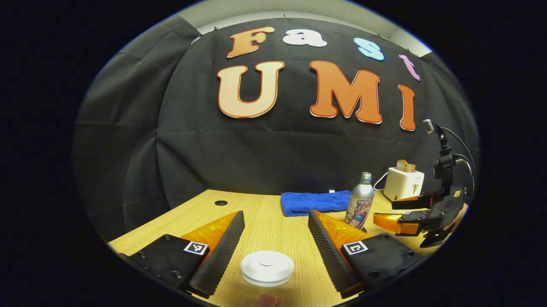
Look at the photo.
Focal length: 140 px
depth from camera for the blue towel at (313, 202)
(in mm)
458 mm
Distance between point (249, 258) and point (175, 211) please
(in mm)
384 mm
Is point (249, 258) more in the foreground than point (358, 166)? (yes/no)
yes
how far away is the blue towel at (313, 202) from point (288, 142)
(in mm)
292 mm
Is distance camera to point (199, 114) smaller than 300 mm? (yes/no)
no
